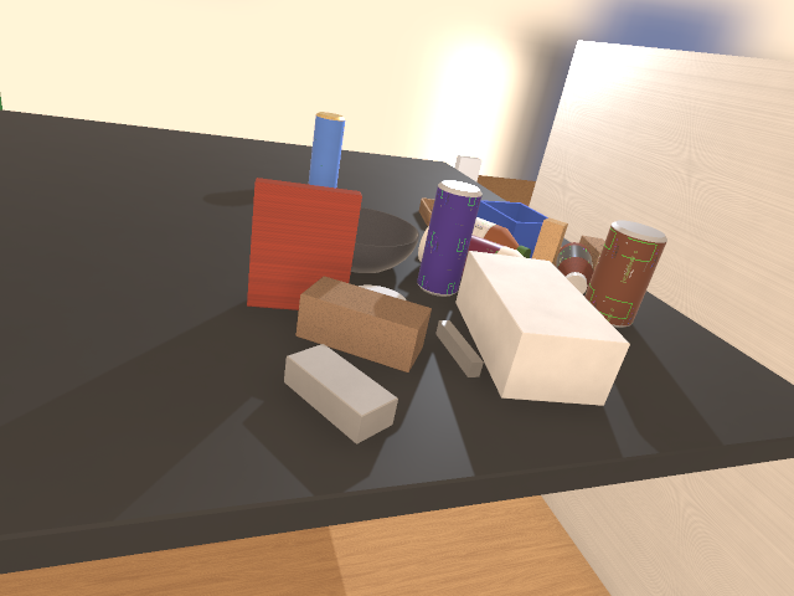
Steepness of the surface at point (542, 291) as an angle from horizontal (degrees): 0 deg
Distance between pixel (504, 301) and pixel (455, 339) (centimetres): 6.3 cm
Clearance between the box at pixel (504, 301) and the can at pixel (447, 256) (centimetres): 1.4 cm
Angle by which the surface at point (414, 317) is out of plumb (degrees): 90 deg
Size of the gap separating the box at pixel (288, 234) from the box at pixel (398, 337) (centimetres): 0.7 cm
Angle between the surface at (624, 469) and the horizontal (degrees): 90 deg
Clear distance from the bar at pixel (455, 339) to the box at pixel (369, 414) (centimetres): 11.2 cm
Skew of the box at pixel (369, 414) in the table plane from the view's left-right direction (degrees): 44 deg
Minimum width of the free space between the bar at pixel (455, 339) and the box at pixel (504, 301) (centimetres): 1.2 cm
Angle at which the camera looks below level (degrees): 25 deg
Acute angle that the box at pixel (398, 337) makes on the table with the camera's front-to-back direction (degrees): 78 deg
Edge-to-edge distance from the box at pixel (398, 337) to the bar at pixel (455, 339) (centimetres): 2.7 cm
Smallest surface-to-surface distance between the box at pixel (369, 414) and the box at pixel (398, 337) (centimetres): 3.7 cm
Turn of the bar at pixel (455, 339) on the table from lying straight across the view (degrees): 71 deg
